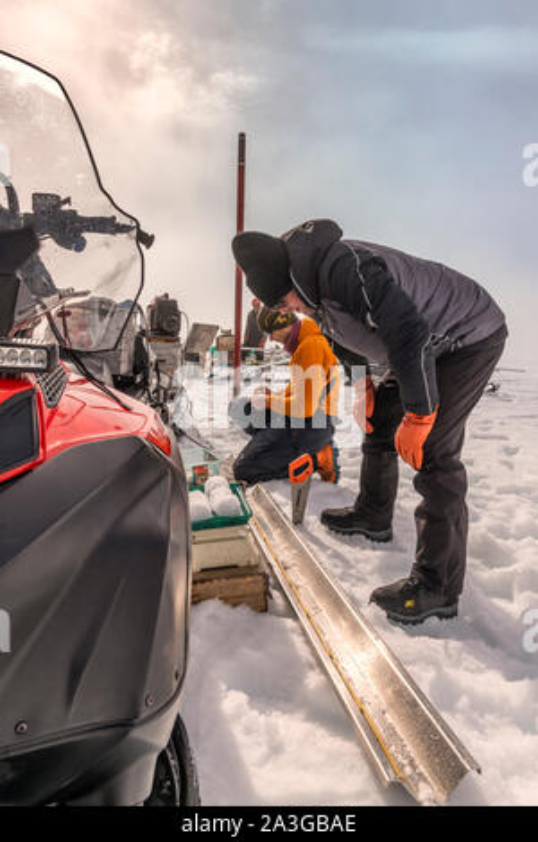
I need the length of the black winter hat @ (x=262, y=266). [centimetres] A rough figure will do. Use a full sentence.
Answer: The physical length of the black winter hat @ (x=262, y=266) comes to roughly 25 centimetres.
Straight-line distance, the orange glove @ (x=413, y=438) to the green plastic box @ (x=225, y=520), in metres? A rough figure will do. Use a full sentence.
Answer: A string stretched from the orange glove @ (x=413, y=438) to the green plastic box @ (x=225, y=520) would measure 0.70 metres.
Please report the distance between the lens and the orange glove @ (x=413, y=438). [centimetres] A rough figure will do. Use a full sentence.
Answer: From the lens, the orange glove @ (x=413, y=438) is about 178 centimetres away.
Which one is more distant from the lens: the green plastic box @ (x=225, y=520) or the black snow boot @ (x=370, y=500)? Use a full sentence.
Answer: From the camera's viewpoint, the farther of the green plastic box @ (x=225, y=520) and the black snow boot @ (x=370, y=500) is the black snow boot.
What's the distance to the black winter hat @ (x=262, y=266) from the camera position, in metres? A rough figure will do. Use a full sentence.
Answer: From the lens, the black winter hat @ (x=262, y=266) is about 1.82 metres away.
